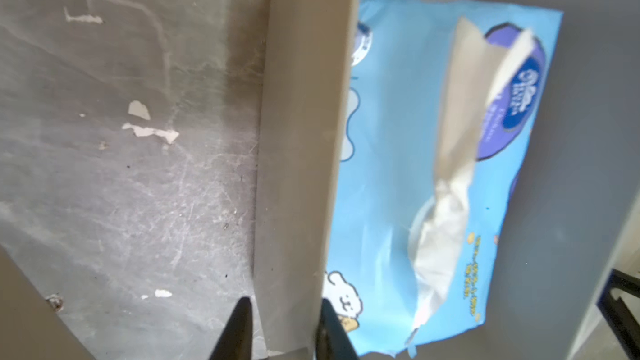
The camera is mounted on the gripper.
> With 0.9 cm more along my pointing direction, would I still be short of the blue pack? (Y/N)
Y
> Looking at the wrist camera feed, what's the up/down separation between the white sheet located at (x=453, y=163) and the gripper's pointing line?
3.9 cm up
> Does the end effector need a leftward or rightward shift to align with the blue pack?
right
> Determine if the end effector, advanced 1 cm along its pointing direction, would still be short of the white sheet. (Y/N)
Y
